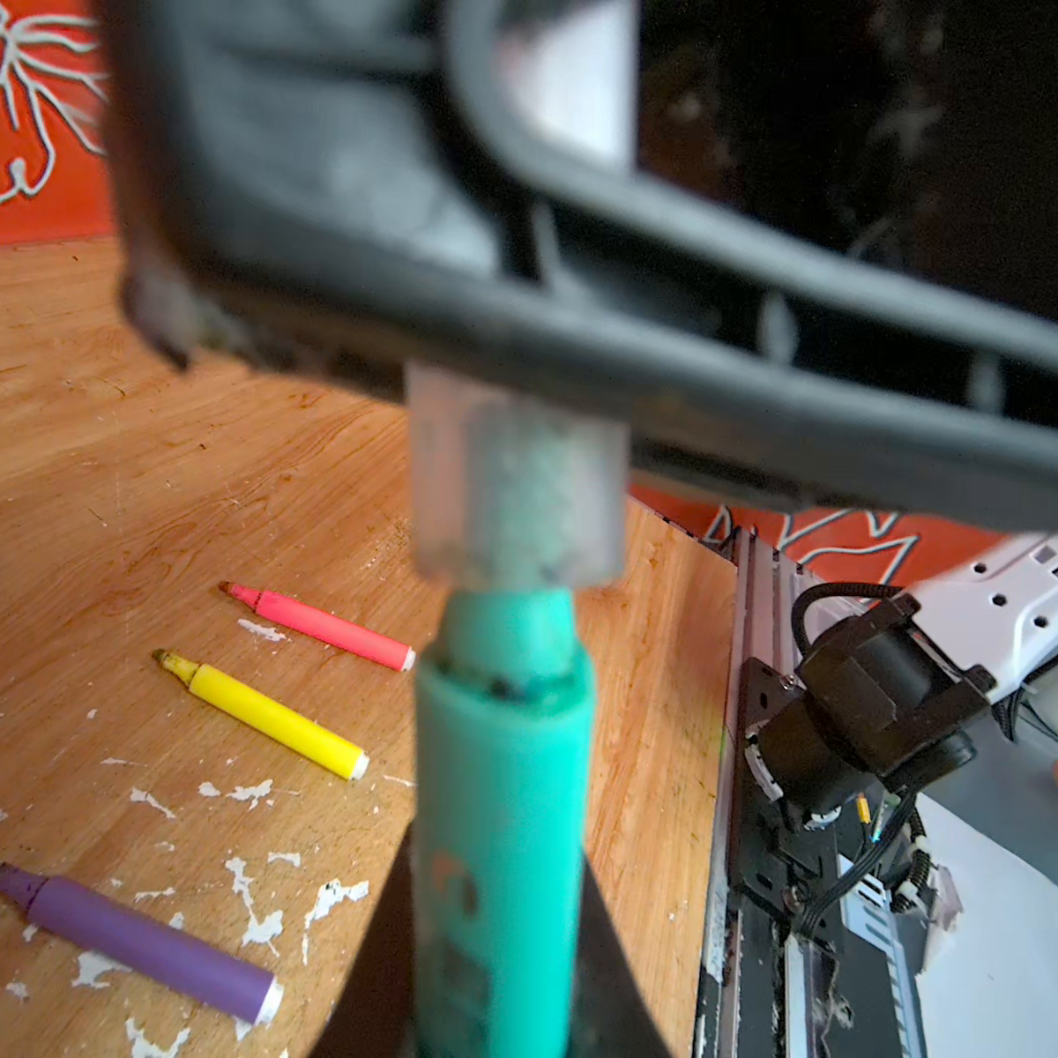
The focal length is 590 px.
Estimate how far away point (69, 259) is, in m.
0.545
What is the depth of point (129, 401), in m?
0.444
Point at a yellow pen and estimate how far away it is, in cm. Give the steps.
Location: (212, 685)
Endpoints: (154, 653), (365, 770)
Apparent span = √((365 − 154)² + (770 − 653)²) = 241 px
Physical span ≈ 12.3 cm
Depth = focal length × physical span ÷ apparent span = 590 × 12.3 ÷ 241 = 30.1 cm
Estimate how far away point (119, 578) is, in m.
0.339
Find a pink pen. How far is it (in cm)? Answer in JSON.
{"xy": [271, 604], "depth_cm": 35.2}
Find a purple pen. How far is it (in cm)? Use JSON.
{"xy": [59, 905], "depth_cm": 22.2}
